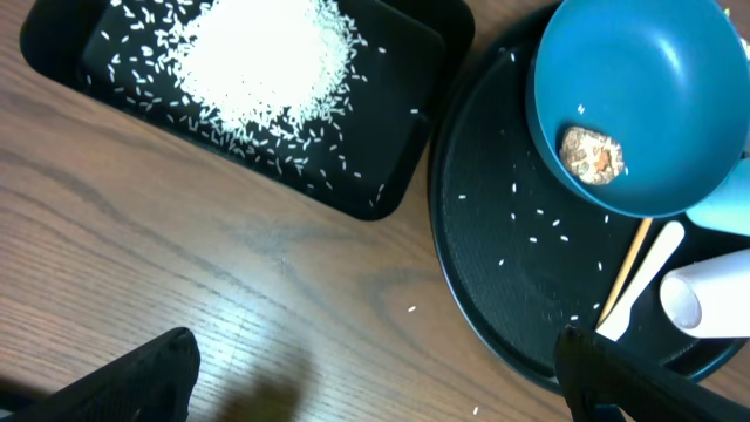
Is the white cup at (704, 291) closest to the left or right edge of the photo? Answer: right
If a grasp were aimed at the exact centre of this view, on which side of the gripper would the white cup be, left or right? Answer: right
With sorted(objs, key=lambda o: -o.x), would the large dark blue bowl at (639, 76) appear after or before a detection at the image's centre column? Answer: before
